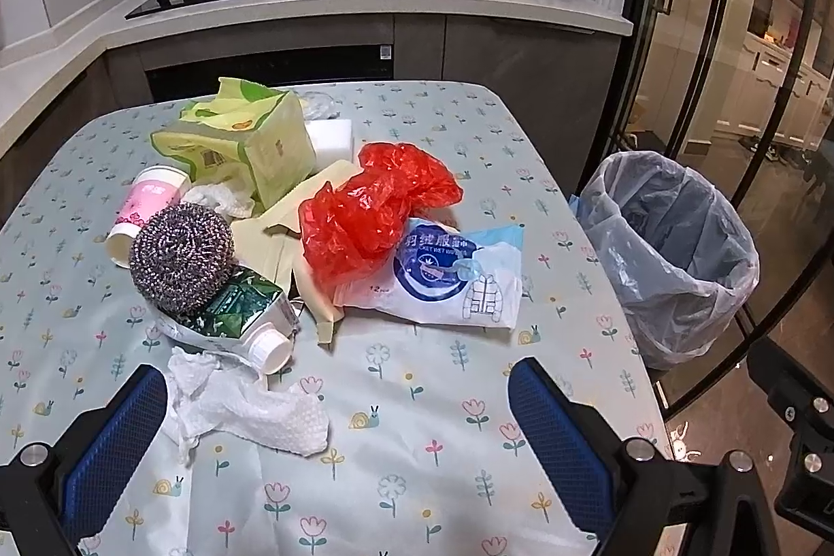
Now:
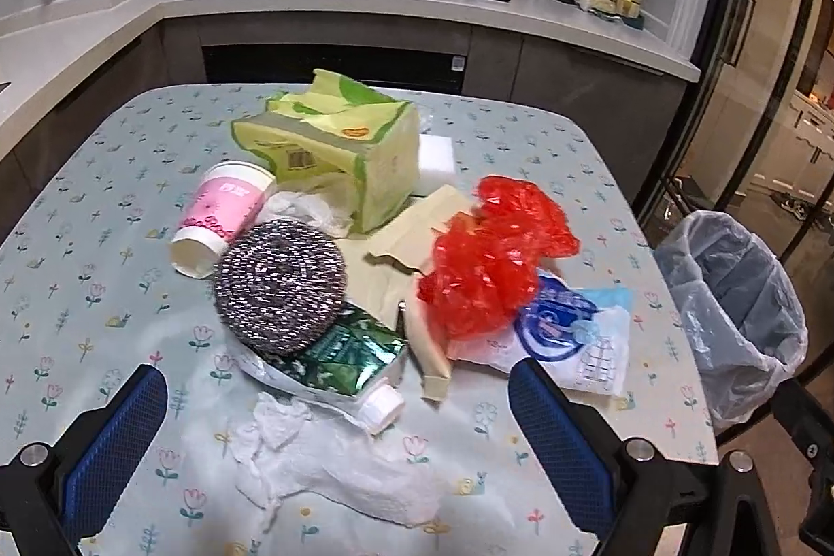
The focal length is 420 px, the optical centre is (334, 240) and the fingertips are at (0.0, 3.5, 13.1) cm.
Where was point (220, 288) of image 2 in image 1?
[133, 263]
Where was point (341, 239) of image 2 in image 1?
[247, 218]
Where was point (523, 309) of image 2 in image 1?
[395, 253]
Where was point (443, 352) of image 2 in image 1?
[330, 301]
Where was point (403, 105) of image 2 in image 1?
[286, 95]
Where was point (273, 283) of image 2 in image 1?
[171, 253]
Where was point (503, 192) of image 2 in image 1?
[377, 155]
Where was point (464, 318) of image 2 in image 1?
[325, 263]
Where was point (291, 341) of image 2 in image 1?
[188, 298]
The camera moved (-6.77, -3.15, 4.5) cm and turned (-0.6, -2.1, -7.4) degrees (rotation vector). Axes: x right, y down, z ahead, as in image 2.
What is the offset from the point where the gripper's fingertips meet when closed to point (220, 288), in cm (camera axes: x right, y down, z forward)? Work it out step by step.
Match in image 1: (133, 263)
Lens distortion: too large to triangulate
Depth ≈ 23.4 cm
Right of the camera ≈ -6.6 cm
Down from the camera ≈ 2.7 cm
From the fingertips = (right, down, depth) − fingertips = (-6.6, 2.7, 23.4) − (0.0, 3.5, 13.1) = (-6.6, -0.8, 10.3) cm
Between the fingers? no
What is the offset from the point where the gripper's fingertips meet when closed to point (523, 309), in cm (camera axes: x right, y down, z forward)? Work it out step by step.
Match in image 1: (395, 253)
Lens distortion: too large to triangulate
Depth ≈ 25.8 cm
Right of the camera ≈ 12.6 cm
Down from the camera ≈ 4.6 cm
From the fingertips = (right, down, depth) − fingertips = (12.6, 4.6, 25.8) − (0.0, 3.5, 13.1) = (12.6, 1.1, 12.7) cm
Between the fingers? no
